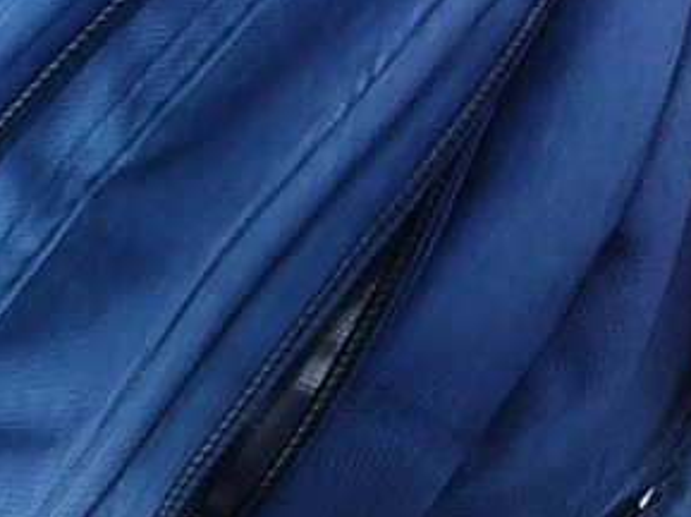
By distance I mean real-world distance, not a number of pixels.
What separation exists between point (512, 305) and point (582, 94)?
0.04m

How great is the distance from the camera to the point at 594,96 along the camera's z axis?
140mm

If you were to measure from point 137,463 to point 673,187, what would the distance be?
0.11m

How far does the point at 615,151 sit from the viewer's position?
14.1 centimetres

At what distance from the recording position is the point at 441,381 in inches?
5.27

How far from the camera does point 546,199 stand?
137mm

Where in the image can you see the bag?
(209, 75)

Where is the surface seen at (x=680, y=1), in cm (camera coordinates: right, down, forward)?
(6.8, -4.9, 14.9)

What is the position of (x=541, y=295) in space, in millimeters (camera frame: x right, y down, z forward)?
(33, 6, 137)

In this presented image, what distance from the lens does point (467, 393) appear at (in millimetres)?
135

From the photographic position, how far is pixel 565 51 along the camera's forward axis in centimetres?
13.9

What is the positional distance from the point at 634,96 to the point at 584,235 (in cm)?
2.8

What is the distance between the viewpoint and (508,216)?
13.6 cm

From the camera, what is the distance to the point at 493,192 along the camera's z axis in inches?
5.32
